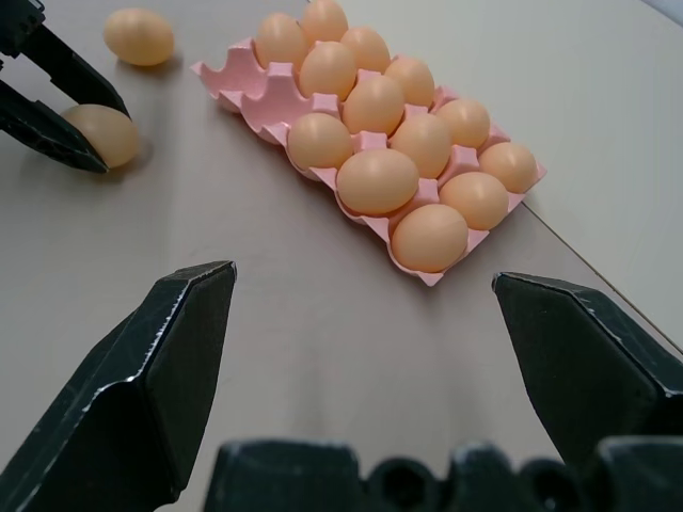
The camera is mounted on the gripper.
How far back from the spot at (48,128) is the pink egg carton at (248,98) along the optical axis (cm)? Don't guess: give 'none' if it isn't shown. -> 6.4
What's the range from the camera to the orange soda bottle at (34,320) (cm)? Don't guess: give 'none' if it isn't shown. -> none
